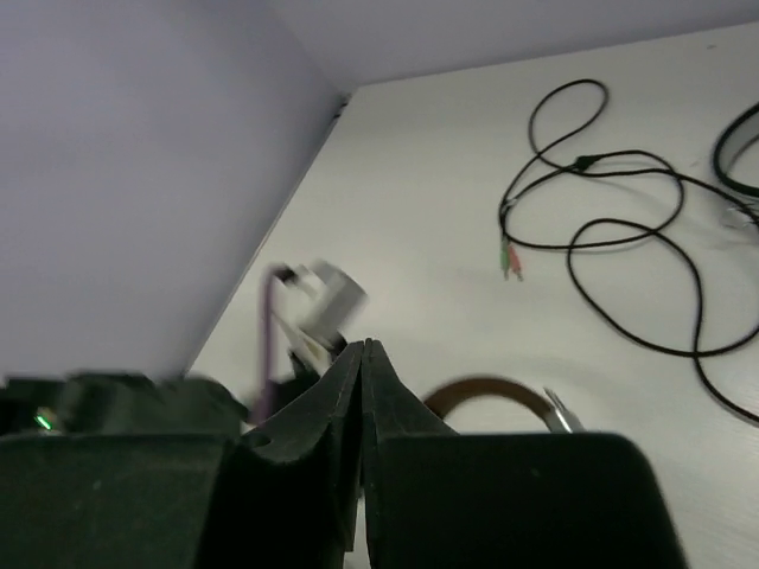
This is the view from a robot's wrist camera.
is the headband seen at <486, 391> left of the jaws
Answer yes or no.
no
How far forward, along the gripper's axis, is the headband seen at <486, 391> from the tips of the jaws in inches?
5.6
